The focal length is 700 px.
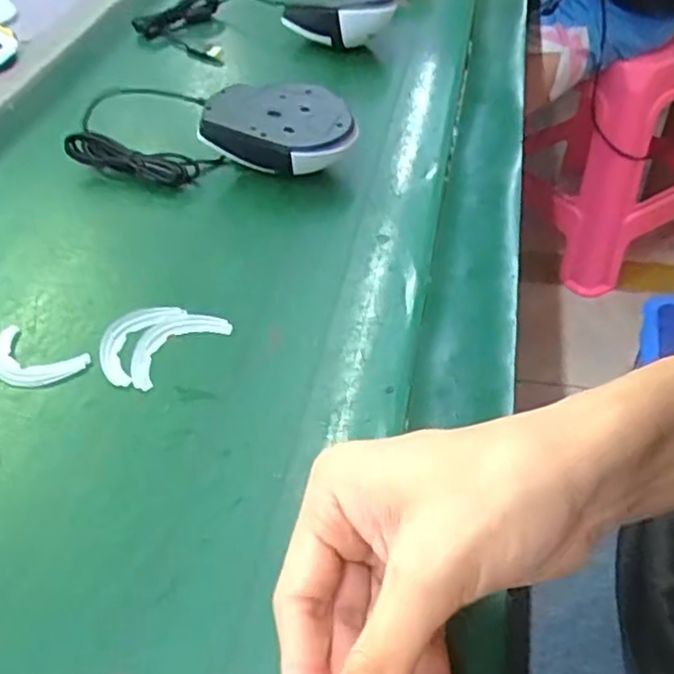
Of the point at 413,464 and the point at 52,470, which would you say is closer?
the point at 413,464

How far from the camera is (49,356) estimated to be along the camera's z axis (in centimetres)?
39.6

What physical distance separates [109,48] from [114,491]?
50.9cm

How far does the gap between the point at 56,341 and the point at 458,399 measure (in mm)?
233

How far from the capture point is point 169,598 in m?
0.298

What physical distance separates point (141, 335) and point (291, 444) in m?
0.121

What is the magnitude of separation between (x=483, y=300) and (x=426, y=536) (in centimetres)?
22.0

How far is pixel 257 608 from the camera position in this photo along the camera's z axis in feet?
0.993

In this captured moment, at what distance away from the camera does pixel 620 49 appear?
119.3 cm

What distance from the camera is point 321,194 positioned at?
50.2 centimetres

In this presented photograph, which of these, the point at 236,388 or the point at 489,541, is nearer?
the point at 489,541

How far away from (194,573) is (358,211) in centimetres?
27.4

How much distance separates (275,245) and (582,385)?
0.968m

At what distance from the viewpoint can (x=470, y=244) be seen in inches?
17.23

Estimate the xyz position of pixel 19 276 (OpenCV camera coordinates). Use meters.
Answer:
(-0.204, -0.039, 0.448)

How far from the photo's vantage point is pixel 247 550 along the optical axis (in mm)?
311

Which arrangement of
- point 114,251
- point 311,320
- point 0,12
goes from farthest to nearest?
point 0,12, point 114,251, point 311,320

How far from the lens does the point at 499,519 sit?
207 mm

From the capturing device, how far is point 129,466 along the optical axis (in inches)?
13.25

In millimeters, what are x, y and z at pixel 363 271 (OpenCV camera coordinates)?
(16, -41, 433)

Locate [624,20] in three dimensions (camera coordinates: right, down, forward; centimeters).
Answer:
(47.3, -52.1, 114.7)

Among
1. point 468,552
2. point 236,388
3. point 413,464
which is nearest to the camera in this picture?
point 468,552

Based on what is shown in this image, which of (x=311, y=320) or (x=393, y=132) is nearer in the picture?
(x=311, y=320)
